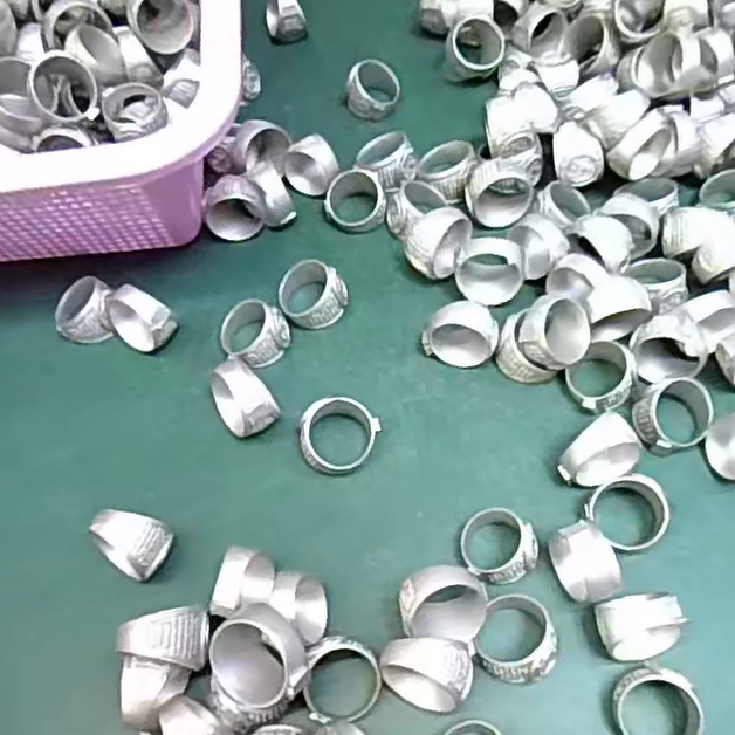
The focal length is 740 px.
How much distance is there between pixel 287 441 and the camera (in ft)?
0.887

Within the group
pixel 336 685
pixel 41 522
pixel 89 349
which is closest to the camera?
pixel 336 685

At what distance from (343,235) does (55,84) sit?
13.0 centimetres

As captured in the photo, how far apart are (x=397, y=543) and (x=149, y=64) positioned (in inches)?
8.72

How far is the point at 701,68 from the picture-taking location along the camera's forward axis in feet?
0.979

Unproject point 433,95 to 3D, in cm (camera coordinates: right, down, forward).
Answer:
(3.1, -12.9, 36.0)

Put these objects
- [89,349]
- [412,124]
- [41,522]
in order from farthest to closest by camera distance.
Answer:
1. [412,124]
2. [89,349]
3. [41,522]

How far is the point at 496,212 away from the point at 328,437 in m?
0.119

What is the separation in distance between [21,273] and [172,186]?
0.075 metres

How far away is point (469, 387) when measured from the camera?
280mm

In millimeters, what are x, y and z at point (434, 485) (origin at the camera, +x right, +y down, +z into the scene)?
(24, 42, 262)

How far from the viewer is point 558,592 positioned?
9.36 inches

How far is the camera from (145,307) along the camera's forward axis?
0.910 ft

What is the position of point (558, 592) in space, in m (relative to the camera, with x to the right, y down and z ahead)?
(0.062, 0.073, 0.238)

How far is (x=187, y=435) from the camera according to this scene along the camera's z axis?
0.274 metres

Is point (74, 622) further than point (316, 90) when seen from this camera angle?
No

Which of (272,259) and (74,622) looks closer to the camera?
(74,622)

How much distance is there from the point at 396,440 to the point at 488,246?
0.269 ft

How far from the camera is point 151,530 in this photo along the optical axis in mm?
237

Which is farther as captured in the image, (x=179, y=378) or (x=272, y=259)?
(x=272, y=259)

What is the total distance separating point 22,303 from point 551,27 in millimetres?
264

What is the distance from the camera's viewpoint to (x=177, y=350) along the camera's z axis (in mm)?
292

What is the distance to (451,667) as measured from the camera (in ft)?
0.685
